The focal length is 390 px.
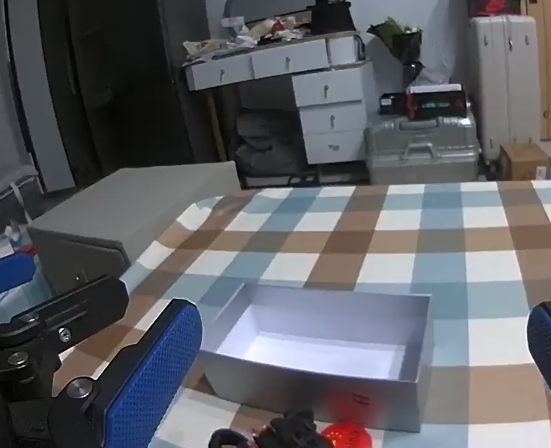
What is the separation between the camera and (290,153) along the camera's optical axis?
6.836ft

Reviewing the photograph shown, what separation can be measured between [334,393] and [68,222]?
0.690m

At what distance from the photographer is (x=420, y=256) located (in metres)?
0.457

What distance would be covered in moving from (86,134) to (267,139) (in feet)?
4.671

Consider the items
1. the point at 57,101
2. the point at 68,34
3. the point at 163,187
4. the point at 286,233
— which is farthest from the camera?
the point at 57,101

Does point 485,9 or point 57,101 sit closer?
point 485,9

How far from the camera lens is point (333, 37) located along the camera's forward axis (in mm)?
1634

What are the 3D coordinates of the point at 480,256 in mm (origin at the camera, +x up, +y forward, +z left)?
(-43, 420, -243)

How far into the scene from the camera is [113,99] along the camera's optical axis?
88.91 inches

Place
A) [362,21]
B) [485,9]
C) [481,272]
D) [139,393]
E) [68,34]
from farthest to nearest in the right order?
[68,34], [362,21], [485,9], [481,272], [139,393]

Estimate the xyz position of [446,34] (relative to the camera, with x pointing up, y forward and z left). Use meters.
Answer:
(1.037, 1.784, -0.894)

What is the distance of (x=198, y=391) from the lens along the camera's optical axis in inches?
13.54

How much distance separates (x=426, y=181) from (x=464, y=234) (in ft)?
3.647

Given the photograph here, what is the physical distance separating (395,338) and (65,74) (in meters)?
2.881

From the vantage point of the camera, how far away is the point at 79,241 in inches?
26.15

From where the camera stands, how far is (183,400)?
1.107ft

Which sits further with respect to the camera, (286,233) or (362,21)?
(362,21)

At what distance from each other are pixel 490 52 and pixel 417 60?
0.498 metres

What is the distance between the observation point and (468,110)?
1.395m

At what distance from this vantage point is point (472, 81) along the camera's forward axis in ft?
5.215

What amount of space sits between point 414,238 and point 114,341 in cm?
41.2

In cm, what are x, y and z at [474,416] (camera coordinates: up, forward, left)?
(-15.2, 24.4, -14.2)

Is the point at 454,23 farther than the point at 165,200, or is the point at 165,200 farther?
the point at 454,23
